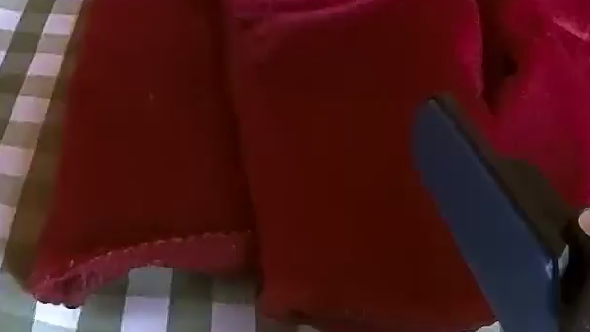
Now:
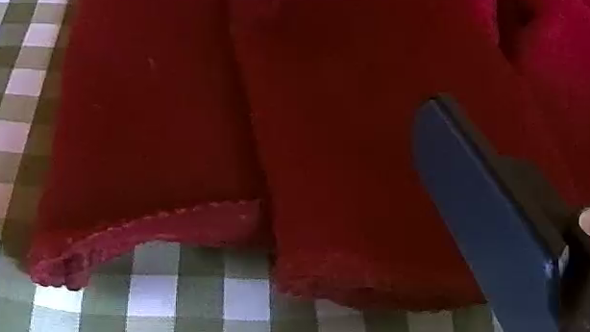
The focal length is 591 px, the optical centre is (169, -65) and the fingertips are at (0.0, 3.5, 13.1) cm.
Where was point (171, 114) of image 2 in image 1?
[168, 148]
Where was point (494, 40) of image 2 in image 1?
[478, 90]
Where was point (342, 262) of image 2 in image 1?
[324, 291]
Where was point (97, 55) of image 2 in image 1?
[99, 86]
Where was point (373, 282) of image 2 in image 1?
[352, 311]
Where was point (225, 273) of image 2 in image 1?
[213, 299]
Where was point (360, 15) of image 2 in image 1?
[352, 60]
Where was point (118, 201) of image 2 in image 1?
[116, 228]
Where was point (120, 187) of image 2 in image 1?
[117, 214]
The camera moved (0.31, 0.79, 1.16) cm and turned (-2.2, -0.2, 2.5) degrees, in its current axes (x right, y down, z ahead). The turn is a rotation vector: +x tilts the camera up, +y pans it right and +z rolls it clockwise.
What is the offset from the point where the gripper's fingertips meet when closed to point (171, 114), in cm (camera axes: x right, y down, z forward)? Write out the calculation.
Match in image 1: (168, 148)
Lens distortion: small
Without the rotation = (168, 148) rotated by (2.2, 0.2, -2.5) degrees = (179, 123)
Parallax in y = 123 − 114 = 9 px, too small to triangulate
Estimated depth ≈ 19.9 cm
Right of the camera ≈ 0.1 cm
Down from the camera ≈ 6.3 cm
Offset = (right, down, depth) − fingertips = (0.1, 6.3, 19.9) − (0.0, 3.5, 13.1) = (0.1, 2.8, 6.8) cm
Between the fingers? no
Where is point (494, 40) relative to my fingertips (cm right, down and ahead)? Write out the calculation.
Match in image 1: (478, 90)
Lens distortion: too large to triangulate
Estimated depth ≈ 19.4 cm
Right of the camera ≈ 12.1 cm
Down from the camera ≈ 3.9 cm
Offset = (right, down, depth) − fingertips = (12.1, 3.9, 19.4) − (0.0, 3.5, 13.1) = (12.1, 0.4, 6.3) cm
Between the fingers? no
